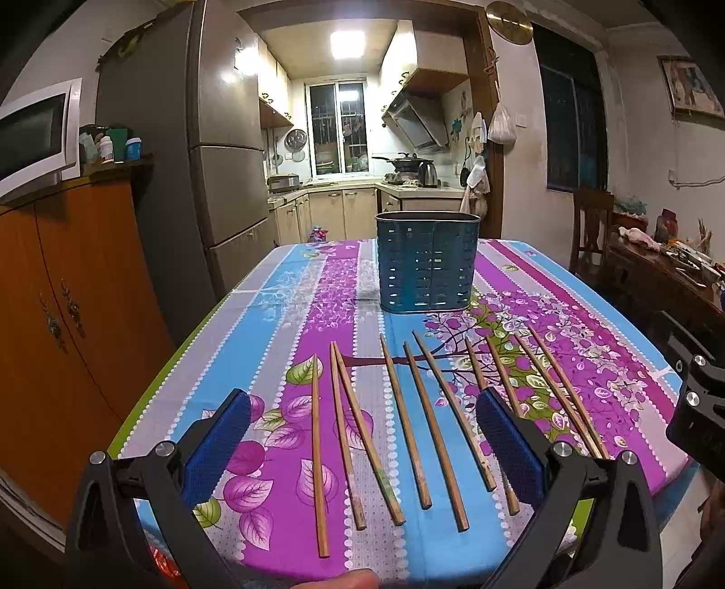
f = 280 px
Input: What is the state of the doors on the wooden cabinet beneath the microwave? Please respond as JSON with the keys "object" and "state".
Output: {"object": "wooden cabinet doors", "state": "shut"}
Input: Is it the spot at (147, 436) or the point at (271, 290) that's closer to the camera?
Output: the spot at (147, 436)
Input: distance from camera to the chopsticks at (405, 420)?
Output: 238 millimetres
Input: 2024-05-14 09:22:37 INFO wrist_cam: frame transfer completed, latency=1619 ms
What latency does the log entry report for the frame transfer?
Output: 1619 ms
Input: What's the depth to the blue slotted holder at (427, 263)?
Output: 378 millimetres
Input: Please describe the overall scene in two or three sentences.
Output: The photo shows a home interior in which a table with a colourful striped and floral cover holds a slotted container and a spread of thin wooden sticks. A tall refrigerator and a wooden cabinet with a microwave on top stand to the left, while a kitchen with pale cabinets and a lit ceiling light is visible behind. Dark gripper jaws with blue pads extend into the foreground.
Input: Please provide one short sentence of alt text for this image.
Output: Robotic gripper jaws face a table with wooden chopsticks and a slotted container, with a kitchen in the background.
